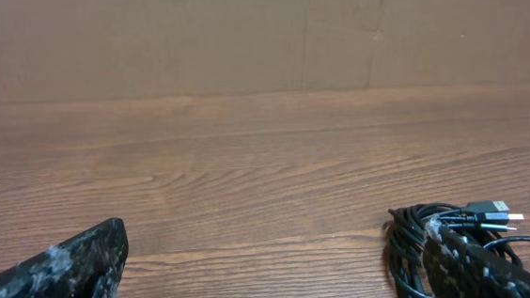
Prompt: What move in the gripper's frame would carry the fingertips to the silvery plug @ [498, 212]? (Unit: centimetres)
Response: Move 22.0cm to the right, 13.6cm down and 16.6cm forward.

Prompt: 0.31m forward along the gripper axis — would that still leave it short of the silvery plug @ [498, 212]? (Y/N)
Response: N

